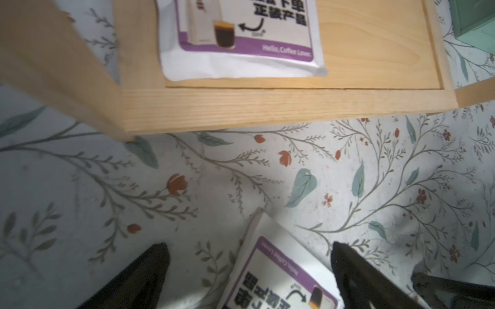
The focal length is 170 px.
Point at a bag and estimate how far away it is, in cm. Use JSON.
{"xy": [234, 39], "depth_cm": 9.1}
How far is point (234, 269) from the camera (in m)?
0.11
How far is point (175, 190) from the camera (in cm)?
10.3
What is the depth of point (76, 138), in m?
0.09
